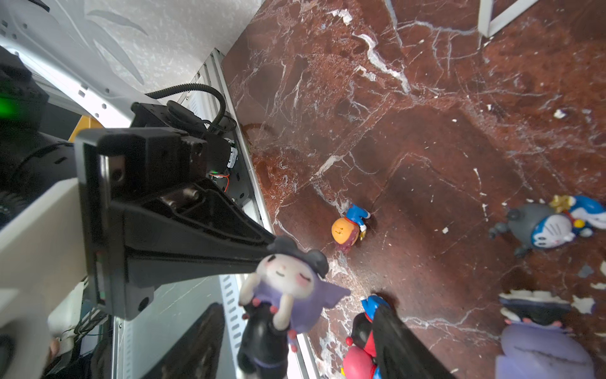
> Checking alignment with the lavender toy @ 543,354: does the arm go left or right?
right
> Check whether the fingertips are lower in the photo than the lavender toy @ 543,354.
no
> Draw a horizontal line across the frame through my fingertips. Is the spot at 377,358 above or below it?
below
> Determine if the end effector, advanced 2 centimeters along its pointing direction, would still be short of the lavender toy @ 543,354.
no
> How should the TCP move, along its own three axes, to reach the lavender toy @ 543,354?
14.7 centimeters to the right / 4.8 centimeters down / 0.8 centimeters forward
